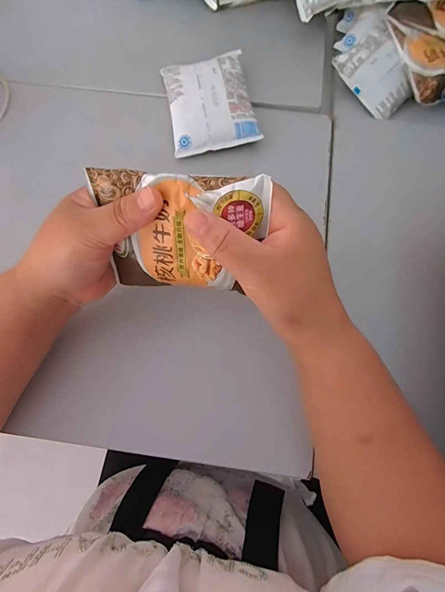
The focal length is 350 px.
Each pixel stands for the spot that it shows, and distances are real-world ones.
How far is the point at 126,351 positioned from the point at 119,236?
0.137 m

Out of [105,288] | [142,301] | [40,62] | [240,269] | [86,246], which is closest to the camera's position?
[240,269]

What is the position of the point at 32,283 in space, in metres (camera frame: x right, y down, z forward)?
(-0.139, -0.009, 0.255)

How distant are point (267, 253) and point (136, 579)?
0.701ft

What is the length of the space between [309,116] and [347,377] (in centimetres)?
32.3

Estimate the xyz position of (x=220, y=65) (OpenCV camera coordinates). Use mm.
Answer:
(-2, -269, 410)

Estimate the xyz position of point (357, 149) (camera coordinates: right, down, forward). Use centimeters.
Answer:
(15.5, -16.8, 40.0)

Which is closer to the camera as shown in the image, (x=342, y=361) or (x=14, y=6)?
(x=342, y=361)

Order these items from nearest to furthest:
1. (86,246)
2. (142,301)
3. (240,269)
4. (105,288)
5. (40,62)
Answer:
(240,269) < (86,246) < (105,288) < (142,301) < (40,62)

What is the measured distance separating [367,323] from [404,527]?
0.190 metres

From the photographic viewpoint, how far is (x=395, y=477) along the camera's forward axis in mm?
225

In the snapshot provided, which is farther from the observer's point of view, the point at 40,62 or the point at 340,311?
the point at 40,62

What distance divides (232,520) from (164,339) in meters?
0.177

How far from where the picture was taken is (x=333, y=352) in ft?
0.745

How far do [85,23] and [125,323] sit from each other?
46.5 centimetres

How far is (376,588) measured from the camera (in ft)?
0.601

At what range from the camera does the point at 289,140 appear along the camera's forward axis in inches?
15.67

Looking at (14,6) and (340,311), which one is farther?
(14,6)

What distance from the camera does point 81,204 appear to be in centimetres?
25.2

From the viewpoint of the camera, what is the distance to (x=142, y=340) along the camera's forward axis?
0.341 metres

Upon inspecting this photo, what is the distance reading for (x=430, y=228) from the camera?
32.2cm

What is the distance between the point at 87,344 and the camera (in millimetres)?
338

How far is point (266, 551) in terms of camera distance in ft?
0.960
